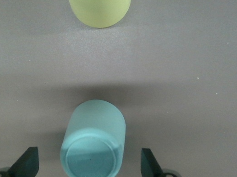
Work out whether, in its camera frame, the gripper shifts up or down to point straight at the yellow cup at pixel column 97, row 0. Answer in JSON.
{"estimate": "up"}
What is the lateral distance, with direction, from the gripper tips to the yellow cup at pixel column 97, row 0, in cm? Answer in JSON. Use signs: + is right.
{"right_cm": 0.6}
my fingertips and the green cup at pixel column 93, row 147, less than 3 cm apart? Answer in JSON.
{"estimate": true}
